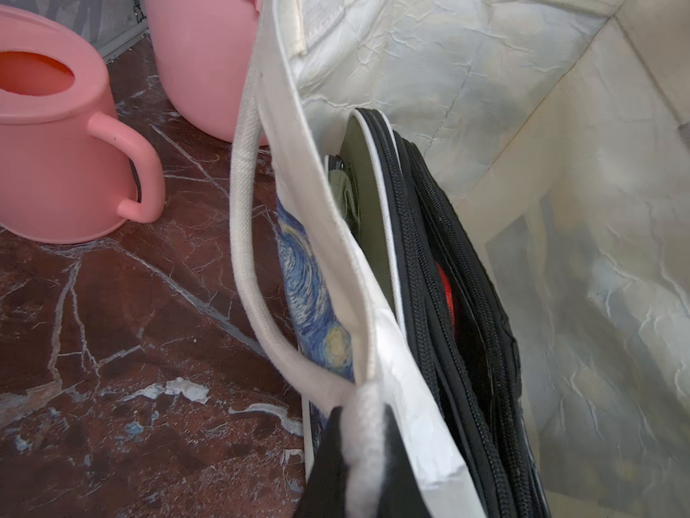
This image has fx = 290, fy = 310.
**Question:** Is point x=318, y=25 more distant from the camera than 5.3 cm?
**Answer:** Yes.

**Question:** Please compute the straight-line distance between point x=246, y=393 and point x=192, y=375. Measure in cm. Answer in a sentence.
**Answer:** The actual distance between point x=246, y=393 and point x=192, y=375 is close to 4.4 cm.

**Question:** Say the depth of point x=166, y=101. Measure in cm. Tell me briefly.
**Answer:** The z-distance from the camera to point x=166, y=101 is 36.3 cm.

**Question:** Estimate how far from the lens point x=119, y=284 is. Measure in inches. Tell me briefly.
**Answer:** Point x=119, y=284 has a depth from the camera of 9.9 in.

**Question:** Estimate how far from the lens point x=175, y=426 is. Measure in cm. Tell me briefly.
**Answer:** Point x=175, y=426 has a depth from the camera of 22.1 cm.

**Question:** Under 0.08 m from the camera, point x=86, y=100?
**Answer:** No.

